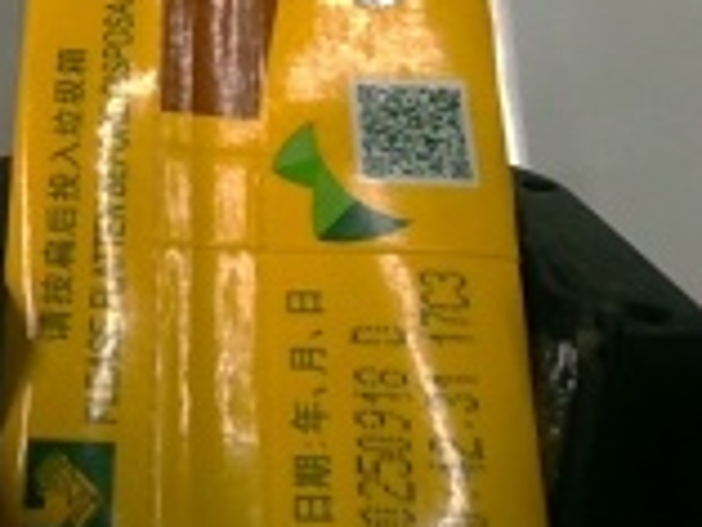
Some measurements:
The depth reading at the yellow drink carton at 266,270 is 0.08 m.
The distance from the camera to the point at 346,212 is 0.08 m.
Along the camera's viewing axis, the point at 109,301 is 0.08 m out.
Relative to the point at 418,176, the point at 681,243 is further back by 0.11 m.
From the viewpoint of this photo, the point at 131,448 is 0.07 m away.
